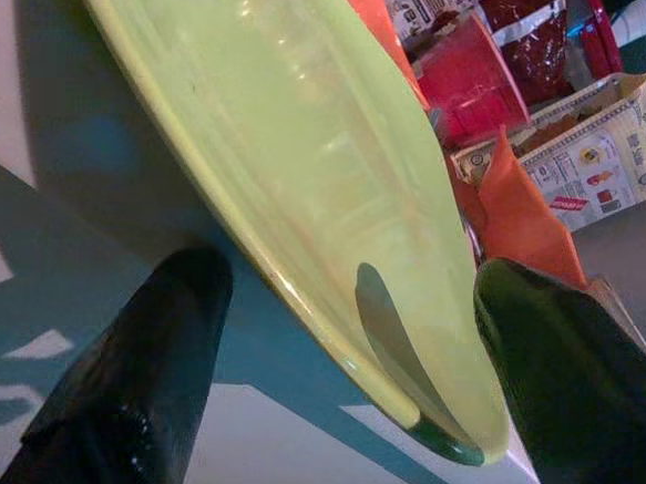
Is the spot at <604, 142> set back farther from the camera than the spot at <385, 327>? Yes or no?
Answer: Yes.
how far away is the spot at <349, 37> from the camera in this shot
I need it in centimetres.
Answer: 20.0 centimeters.
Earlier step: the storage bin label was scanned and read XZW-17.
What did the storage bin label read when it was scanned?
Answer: The storage bin label read XZW-17.
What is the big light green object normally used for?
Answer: Holding or serving food
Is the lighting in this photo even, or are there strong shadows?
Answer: Uneven, with strong shadows
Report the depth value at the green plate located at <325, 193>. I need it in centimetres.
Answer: 14.1 centimeters.
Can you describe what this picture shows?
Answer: A light green dish sits between two dark gripper fingers, with a red container, an orange item and some food packaging off to the right.
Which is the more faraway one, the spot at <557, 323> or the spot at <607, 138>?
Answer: The spot at <607, 138>.
